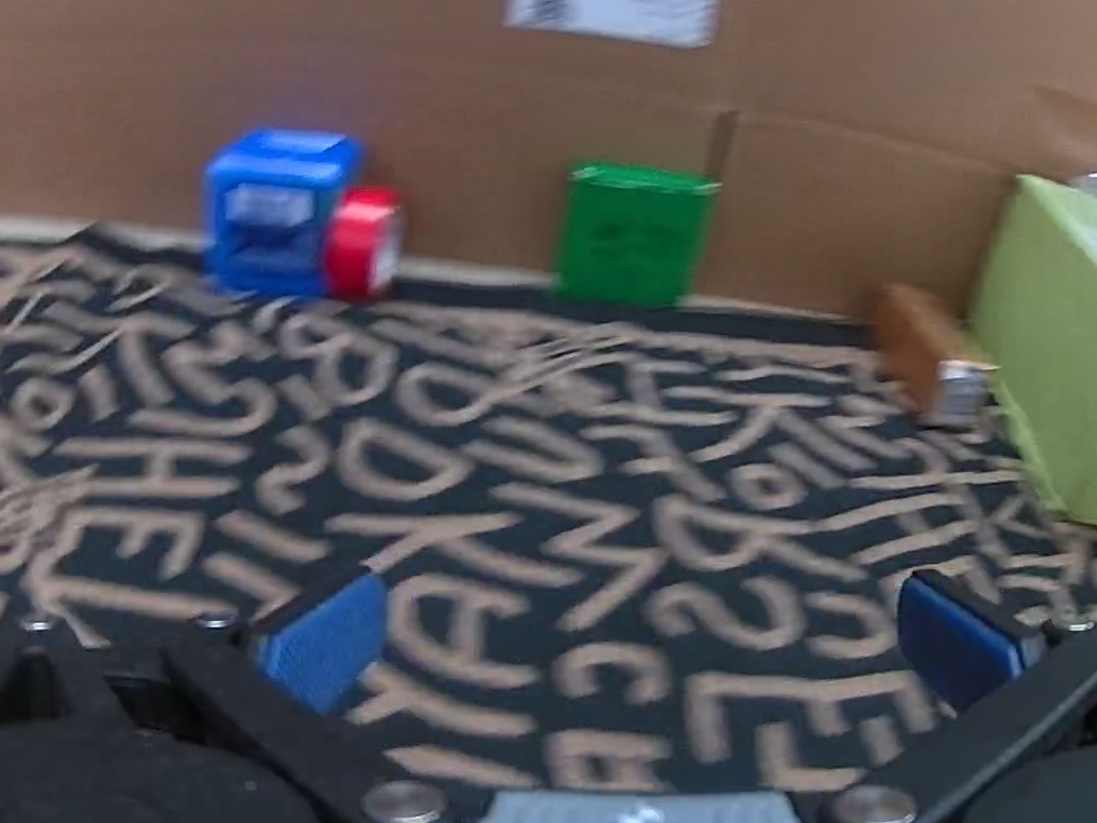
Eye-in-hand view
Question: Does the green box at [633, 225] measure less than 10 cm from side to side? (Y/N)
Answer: Y.

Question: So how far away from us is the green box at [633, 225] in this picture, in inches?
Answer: 14 in.

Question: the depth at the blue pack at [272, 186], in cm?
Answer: 28 cm.

